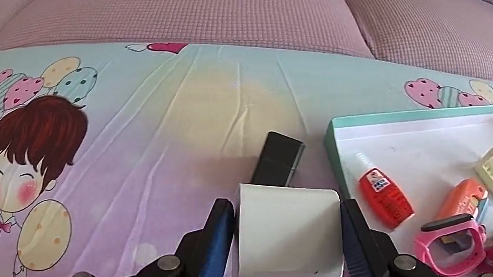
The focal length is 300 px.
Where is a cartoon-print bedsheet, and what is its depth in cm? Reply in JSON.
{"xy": [129, 146], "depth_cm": 24.4}
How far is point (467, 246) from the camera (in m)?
0.197
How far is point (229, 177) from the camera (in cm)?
24.1
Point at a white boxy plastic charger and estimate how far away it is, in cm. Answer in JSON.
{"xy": [288, 238], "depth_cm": 11.1}
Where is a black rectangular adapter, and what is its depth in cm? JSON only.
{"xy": [278, 158], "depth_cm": 21.8}
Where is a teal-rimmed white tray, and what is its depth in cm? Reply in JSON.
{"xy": [425, 120], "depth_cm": 28.7}
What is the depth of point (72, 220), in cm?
19.2
